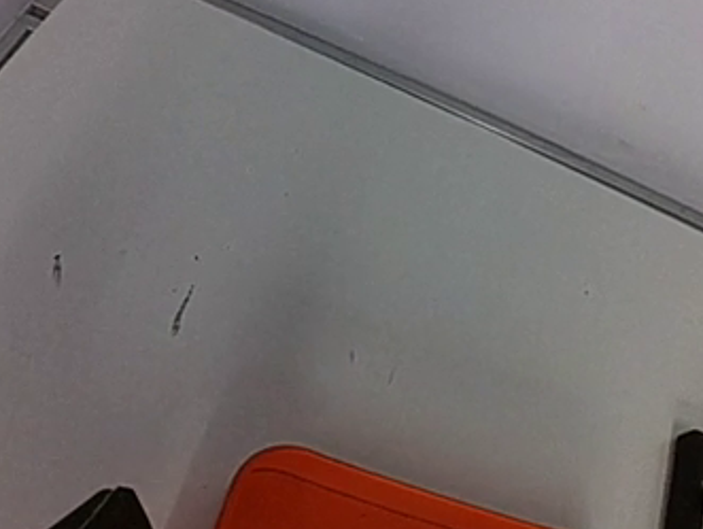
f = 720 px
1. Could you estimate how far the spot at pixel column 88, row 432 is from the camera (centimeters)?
29.6 cm
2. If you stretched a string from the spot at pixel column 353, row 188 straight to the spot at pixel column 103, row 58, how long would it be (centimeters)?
16.2 cm
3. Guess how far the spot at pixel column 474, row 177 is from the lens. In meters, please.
0.418 m
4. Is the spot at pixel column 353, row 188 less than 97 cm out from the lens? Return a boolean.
true
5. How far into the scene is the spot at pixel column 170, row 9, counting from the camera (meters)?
0.412 m
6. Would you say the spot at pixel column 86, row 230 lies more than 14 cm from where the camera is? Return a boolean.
true
